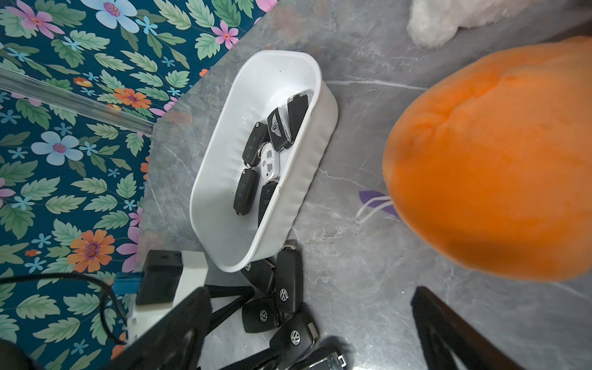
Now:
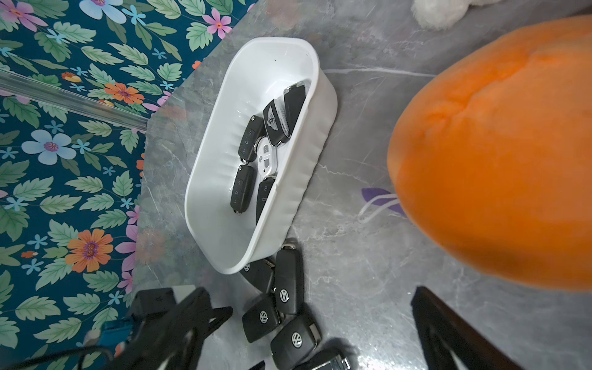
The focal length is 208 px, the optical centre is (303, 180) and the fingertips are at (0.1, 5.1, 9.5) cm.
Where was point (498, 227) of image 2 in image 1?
[475, 223]
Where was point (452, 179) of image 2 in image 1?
[437, 181]
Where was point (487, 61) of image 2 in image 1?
[466, 80]
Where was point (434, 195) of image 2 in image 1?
[421, 196]
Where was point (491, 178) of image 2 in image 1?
[469, 181]
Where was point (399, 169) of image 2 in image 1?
[392, 173]
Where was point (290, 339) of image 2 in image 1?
[288, 337]
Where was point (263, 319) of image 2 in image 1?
[262, 318]
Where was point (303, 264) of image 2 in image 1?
[302, 265]
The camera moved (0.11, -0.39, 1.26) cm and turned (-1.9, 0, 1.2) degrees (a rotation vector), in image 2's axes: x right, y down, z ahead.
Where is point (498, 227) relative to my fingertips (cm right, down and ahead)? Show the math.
Match in image 1: (475, 223)
Lens distortion: small
Corrected for the turn = (475, 223) rotated by (1.9, 0, -1.2) degrees = (475, 212)
Parallax in x = 475 - 498 = -23 px
Pixels from centre = 475 - 303 = 172 px
Depth = (focal length * move right - pixels from centre * move ahead) / parallax = (208 * 0.11 - 172 * 1.26) / (-23) = (22.88 - 216.72) / (-23) = -193.84 / (-23) = 8.4 cm
Right of the camera = (x - centre x) * depth / focal length = (498 - 303) * 8.4 / 208 = 7.9 cm
Down from the camera = (y - centre y) * depth / focal length = (227 - 180) * 8.4 / 208 = 1.9 cm
Offset = (right, down, depth) - fingertips = (7.9, 1.9, 8.4) - (0.1, 5.1, 9.5) = (7.8, -3.2, -1.1) cm
Would closing now pinch that exact spot? no
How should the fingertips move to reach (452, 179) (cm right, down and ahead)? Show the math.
Match in image 1: (437, 181)
Lens distortion: small
Corrected for the turn = (437, 181) rotated by (1.9, 0, -1.2) degrees = (437, 171)
Parallax in x = 437 - 452 = -15 px
Pixels from centre = 437 - 303 = 134 px
Depth = (focal length * move right - pixels from centre * move ahead) / parallax = (208 * 0.11 - 134 * 1.26) / (-15) = (22.88 - 168.84) / (-15) = -145.96 / (-15) = 9.7 cm
Right of the camera = (x - centre x) * depth / focal length = (452 - 303) * 9.7 / 208 = 6.9 cm
Down from the camera = (y - centre y) * depth / focal length = (179 - 180) * 9.7 / 208 = 0.0 cm
Offset = (right, down, depth) - fingertips = (6.9, 0.0, 9.7) - (0.1, 5.1, 9.5) = (6.8, -5.1, 0.2) cm
Would closing now pinch that exact spot? no
